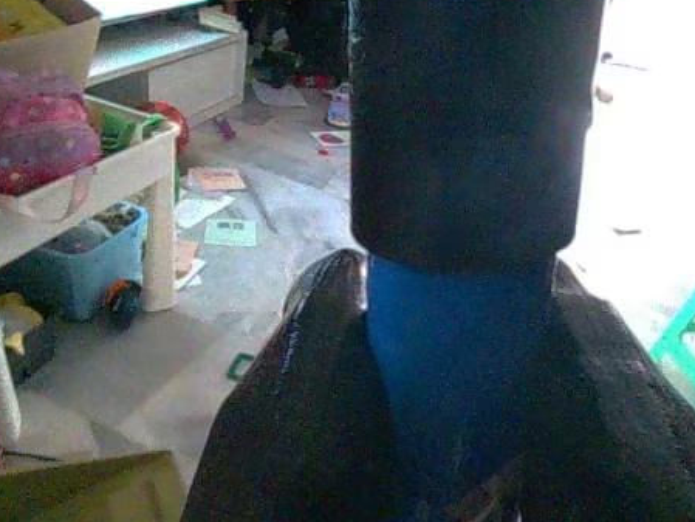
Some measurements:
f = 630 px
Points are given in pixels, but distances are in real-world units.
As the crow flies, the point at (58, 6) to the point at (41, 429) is 712 millimetres.
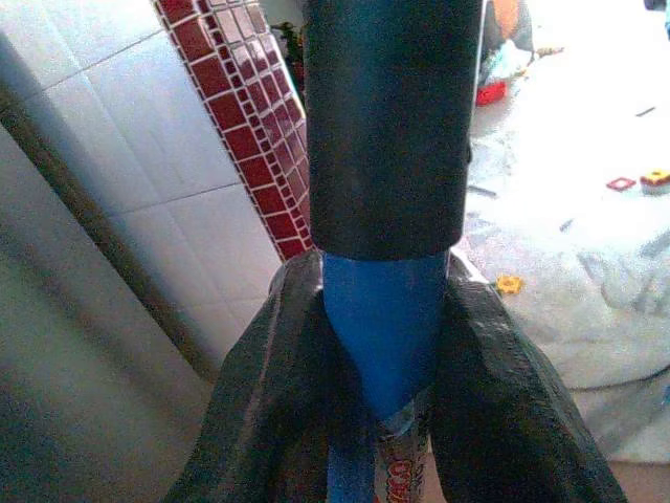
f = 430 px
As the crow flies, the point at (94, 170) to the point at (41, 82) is 151 millimetres.
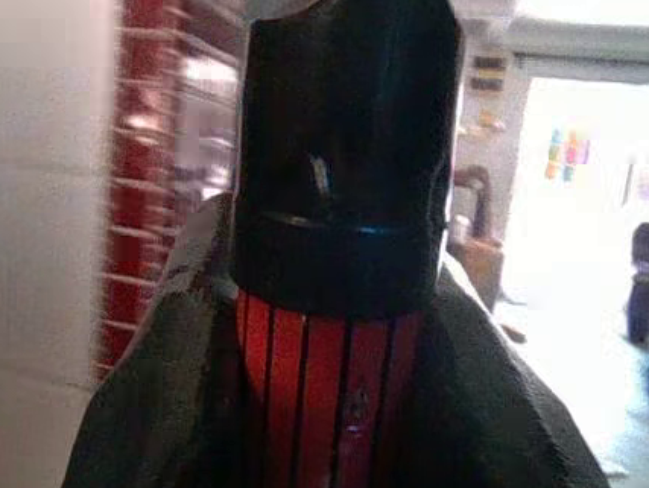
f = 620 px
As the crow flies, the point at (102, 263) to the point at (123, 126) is 137 millimetres.
